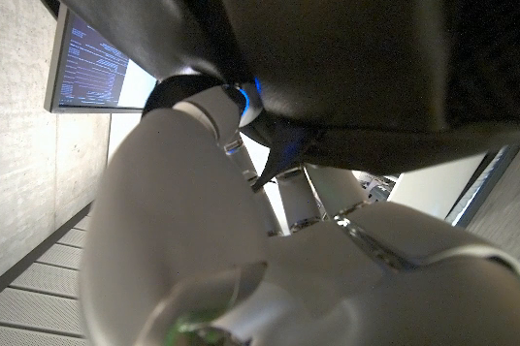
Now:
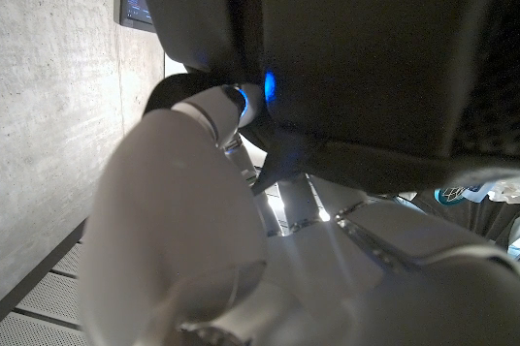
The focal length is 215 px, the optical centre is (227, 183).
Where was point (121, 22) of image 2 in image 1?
[52, 108]
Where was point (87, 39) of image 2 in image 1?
[21, 92]
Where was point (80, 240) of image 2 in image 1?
out of view
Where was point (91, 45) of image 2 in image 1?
[25, 97]
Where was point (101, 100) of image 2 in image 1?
[30, 151]
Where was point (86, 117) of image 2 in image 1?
[8, 170]
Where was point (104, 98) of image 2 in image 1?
[34, 149]
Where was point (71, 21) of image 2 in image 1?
[3, 76]
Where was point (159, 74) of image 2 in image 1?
[104, 125]
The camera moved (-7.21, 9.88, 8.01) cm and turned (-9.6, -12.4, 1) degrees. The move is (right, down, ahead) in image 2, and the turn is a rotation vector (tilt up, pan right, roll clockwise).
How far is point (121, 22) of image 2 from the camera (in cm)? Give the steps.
In image 1: (52, 108)
Lens distortion: small, but non-square pixels can throw off triangulation
Estimated depth ~ 52.7 cm
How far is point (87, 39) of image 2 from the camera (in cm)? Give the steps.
In image 1: (21, 92)
Lens distortion: small, but non-square pixels can throw off triangulation
Estimated depth ~ 117.7 cm
